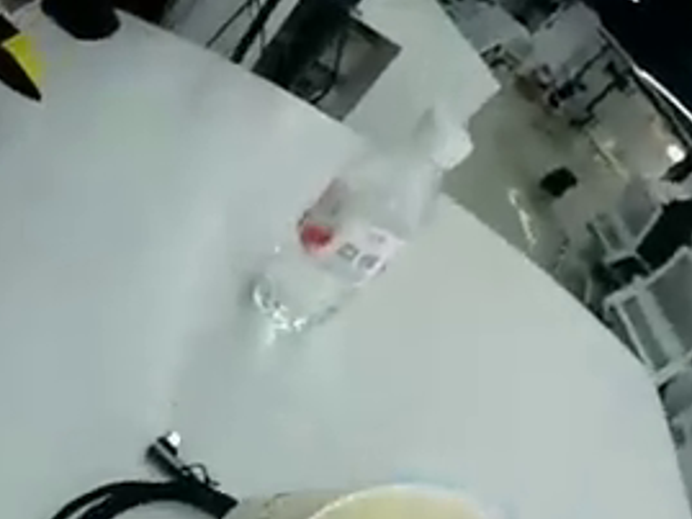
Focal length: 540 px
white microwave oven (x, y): Not visible.
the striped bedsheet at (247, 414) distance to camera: Not visible.
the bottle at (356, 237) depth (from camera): 0.31 metres.
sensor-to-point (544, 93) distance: 5.20 metres.
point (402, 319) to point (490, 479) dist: 0.16 metres.
